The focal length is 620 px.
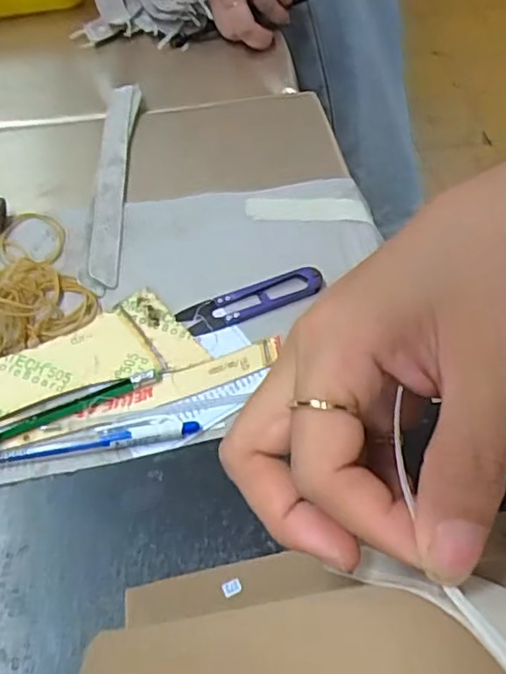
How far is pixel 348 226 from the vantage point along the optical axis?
0.434m

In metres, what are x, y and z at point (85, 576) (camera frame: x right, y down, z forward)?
(-0.071, 0.102, 0.261)

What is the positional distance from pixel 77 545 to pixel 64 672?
4.8cm

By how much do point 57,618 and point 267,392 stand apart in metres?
0.145

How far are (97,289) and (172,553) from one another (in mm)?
186

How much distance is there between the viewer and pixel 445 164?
1487 millimetres

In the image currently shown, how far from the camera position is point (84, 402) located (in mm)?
346

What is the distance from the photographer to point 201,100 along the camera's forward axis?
1.640 feet

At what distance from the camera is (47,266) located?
397mm

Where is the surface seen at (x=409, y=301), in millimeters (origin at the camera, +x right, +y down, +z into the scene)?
(42, -10, 166)

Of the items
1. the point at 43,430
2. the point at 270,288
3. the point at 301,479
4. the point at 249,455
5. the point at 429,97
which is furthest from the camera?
the point at 429,97

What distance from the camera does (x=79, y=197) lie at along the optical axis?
0.437 meters

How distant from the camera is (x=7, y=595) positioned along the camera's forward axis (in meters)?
0.256

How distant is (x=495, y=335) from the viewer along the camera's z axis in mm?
160

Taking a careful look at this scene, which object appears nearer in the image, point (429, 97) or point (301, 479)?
point (301, 479)

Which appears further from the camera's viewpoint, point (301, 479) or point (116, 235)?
point (116, 235)

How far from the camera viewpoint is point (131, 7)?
542 mm

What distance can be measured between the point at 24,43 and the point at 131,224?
244 millimetres

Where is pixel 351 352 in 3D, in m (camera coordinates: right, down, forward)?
(0.026, 0.004, 0.166)

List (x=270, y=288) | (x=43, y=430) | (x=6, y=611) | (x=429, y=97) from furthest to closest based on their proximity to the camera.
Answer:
(x=429, y=97) > (x=270, y=288) > (x=43, y=430) > (x=6, y=611)

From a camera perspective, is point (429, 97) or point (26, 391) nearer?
point (26, 391)

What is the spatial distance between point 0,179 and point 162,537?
0.304 m

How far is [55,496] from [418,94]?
1.601 metres
